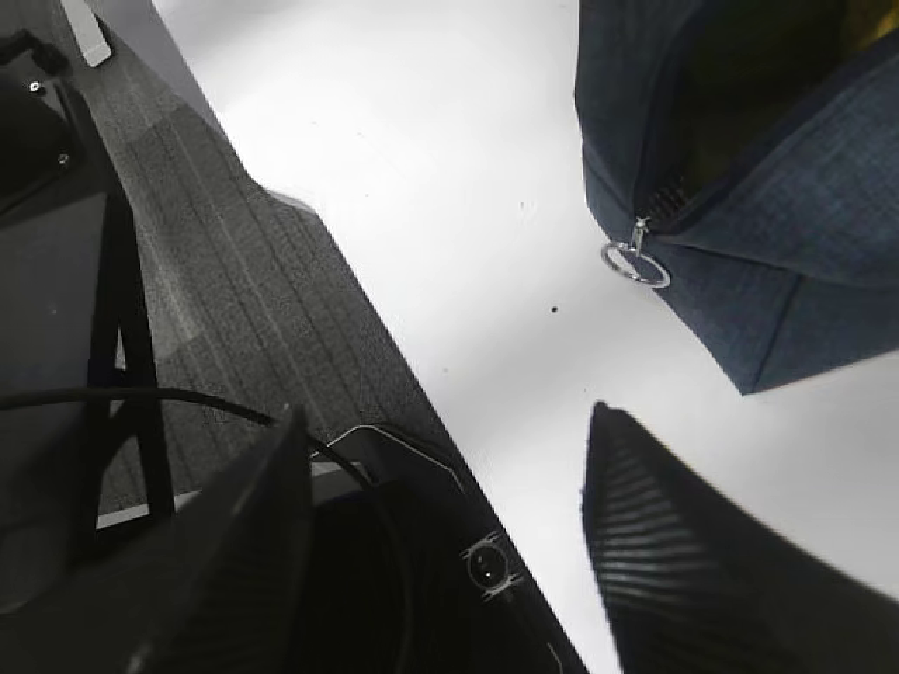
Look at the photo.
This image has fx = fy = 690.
the bag at (740, 129) left or right of hand: right
Up/down to aim the gripper at the bag at (740, 129) (camera frame): up
end effector approach offset of the bag at (740, 129): 0.22 m
